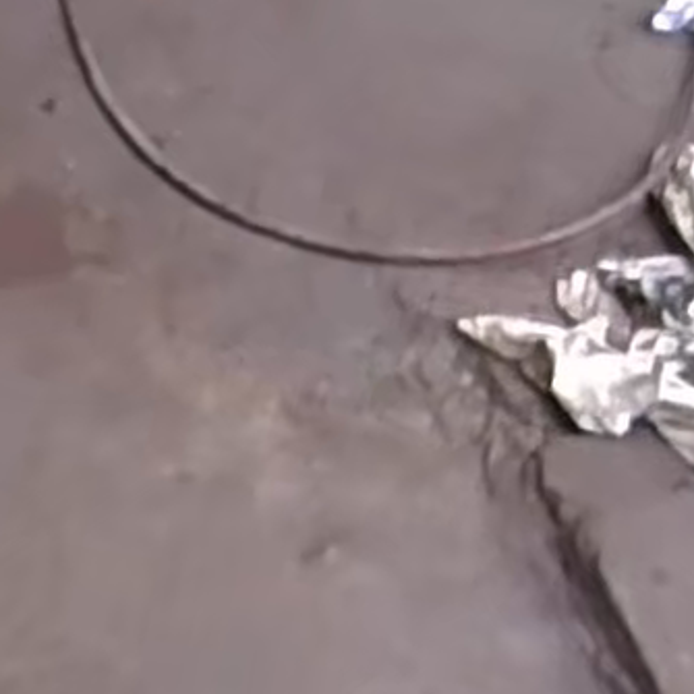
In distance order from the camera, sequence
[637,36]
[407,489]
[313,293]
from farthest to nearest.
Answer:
1. [637,36]
2. [313,293]
3. [407,489]

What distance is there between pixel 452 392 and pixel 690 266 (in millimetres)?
245

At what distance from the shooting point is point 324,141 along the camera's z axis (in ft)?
4.715

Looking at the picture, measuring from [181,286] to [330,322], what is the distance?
5.59 inches

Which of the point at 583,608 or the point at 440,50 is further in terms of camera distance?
the point at 440,50

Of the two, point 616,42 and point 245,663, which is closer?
point 245,663

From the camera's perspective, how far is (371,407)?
1216 millimetres

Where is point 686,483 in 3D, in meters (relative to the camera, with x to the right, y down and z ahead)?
(0.257, 0.103, 1.102)

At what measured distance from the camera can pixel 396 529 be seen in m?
1.129

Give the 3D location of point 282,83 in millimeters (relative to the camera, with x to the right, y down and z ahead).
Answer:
(-66, -271, 1488)

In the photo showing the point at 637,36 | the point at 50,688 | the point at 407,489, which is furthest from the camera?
the point at 637,36

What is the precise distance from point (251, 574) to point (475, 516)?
0.177 m

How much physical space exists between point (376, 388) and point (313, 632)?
238 mm

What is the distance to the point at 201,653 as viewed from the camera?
41.23 inches

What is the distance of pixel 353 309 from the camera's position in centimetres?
128.0

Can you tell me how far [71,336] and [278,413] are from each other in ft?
0.654

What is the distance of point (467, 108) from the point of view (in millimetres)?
1473

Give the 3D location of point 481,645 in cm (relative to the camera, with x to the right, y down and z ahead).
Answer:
(9.7, 21.4, 106.3)

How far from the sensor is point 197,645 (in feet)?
3.448

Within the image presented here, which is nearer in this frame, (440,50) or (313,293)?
(313,293)

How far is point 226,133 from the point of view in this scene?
4.724 ft

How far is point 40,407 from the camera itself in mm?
1200

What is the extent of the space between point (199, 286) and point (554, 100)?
429 millimetres
